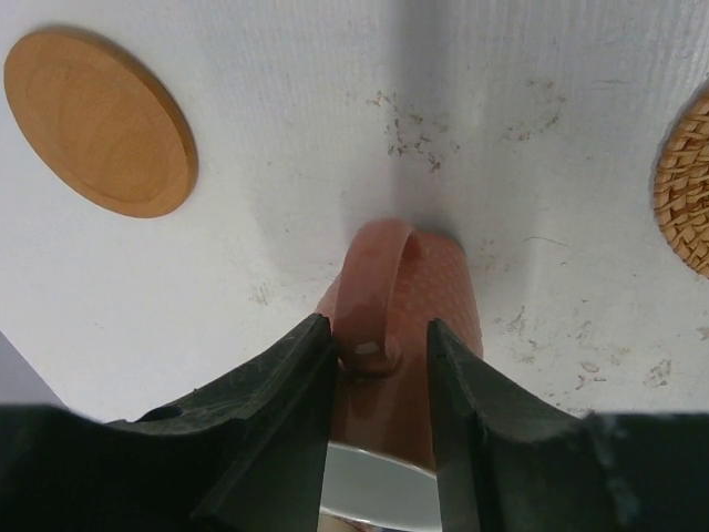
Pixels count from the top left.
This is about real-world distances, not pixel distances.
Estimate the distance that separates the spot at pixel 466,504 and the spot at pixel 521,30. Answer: 5.7 in.
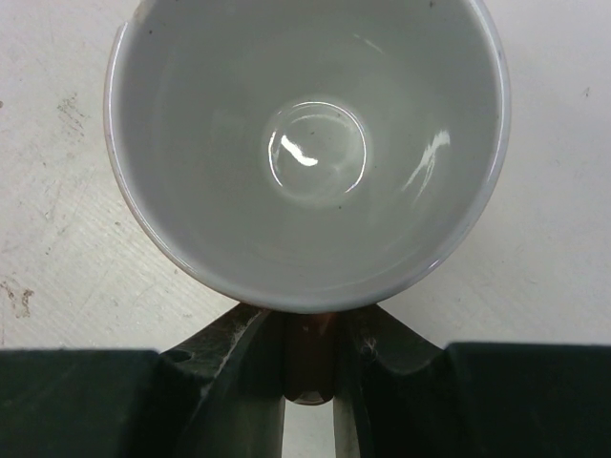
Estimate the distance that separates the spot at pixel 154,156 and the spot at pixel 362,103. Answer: 2.4 in.
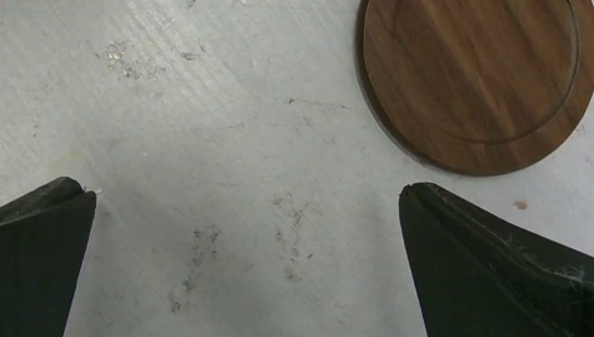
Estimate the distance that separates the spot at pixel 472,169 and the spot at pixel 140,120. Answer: 4.4 in.
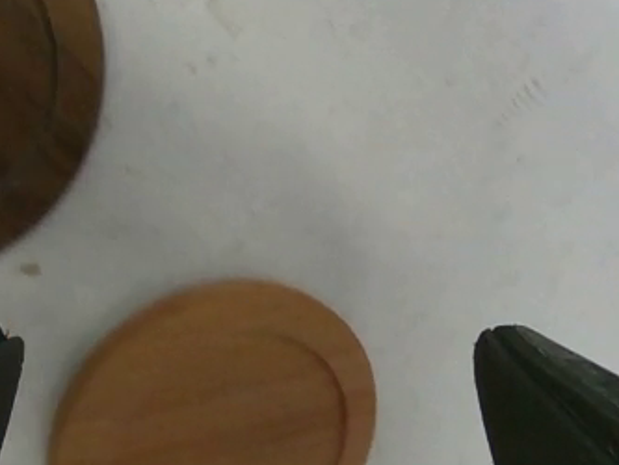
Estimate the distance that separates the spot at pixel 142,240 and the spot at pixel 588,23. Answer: 5.3 in.
